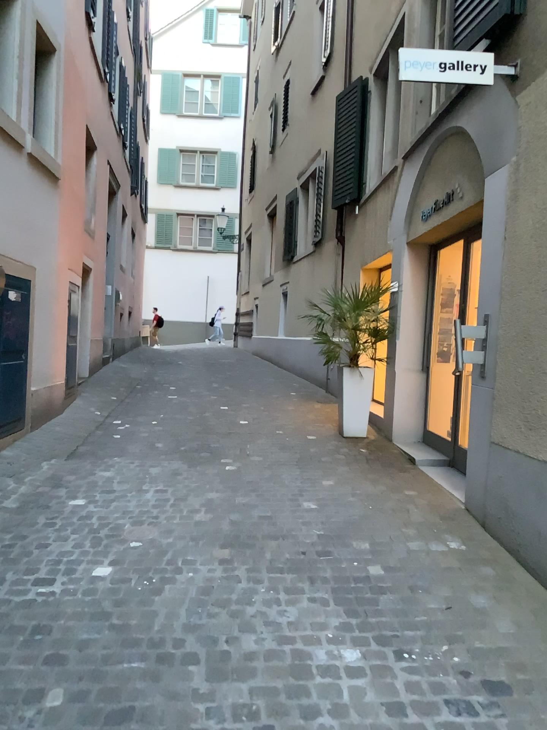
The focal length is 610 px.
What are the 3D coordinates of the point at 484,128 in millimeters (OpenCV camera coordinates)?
(1443, -1556, 4133)

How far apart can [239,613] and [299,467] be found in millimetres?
2221

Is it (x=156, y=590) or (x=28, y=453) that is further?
(x=28, y=453)

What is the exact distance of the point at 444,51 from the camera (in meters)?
3.67

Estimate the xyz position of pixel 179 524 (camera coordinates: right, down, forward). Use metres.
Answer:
(-0.53, 0.96, 3.48)

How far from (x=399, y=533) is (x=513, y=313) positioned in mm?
1429

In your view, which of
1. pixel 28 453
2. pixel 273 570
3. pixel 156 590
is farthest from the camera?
pixel 28 453

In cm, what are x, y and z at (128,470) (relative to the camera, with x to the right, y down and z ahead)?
(-107, 84, 449)

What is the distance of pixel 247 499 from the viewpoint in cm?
397

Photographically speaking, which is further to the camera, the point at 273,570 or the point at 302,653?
the point at 273,570

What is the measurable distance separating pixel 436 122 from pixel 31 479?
12.9 ft

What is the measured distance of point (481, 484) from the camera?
372 centimetres

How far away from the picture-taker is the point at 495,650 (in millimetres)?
2355

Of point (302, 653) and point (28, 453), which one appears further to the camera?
point (28, 453)

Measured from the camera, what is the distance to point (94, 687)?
2.04 meters

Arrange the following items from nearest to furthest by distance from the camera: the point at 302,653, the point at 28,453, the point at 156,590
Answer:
the point at 302,653 → the point at 156,590 → the point at 28,453

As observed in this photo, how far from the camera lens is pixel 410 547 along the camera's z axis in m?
3.29

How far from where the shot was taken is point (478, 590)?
2.84m

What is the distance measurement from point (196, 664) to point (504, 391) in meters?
2.32

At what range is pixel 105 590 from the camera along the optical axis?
8.82 ft

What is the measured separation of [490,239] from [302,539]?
2.13 metres

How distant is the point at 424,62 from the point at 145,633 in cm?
338

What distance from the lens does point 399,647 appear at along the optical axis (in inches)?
92.2
